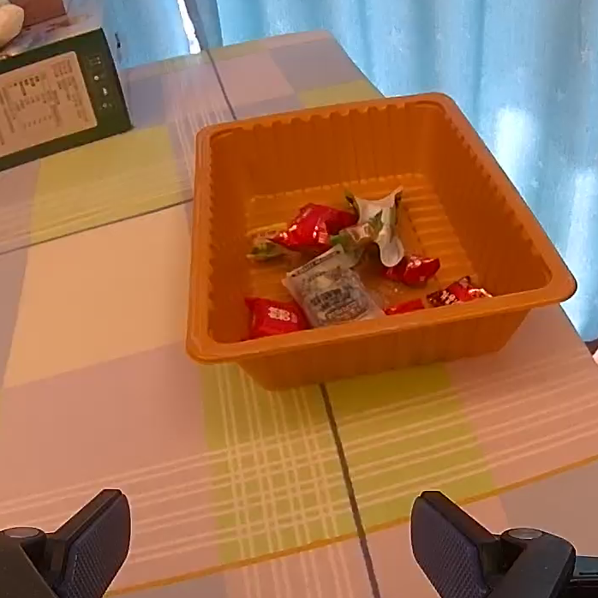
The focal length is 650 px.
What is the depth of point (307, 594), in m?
0.302
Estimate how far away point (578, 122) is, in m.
0.913
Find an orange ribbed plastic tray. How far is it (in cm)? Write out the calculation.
Position in the image: (465, 214)
Edges: (191, 266), (527, 209)
Size in the image = sqrt((527 - 191)^2 + (266 - 209)^2) = 341 px
Physical size: about 21.5 cm
Depth = focal length * physical size / size in the image = 650 * 21.5 / 341 = 41.0 cm
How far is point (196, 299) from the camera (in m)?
0.369
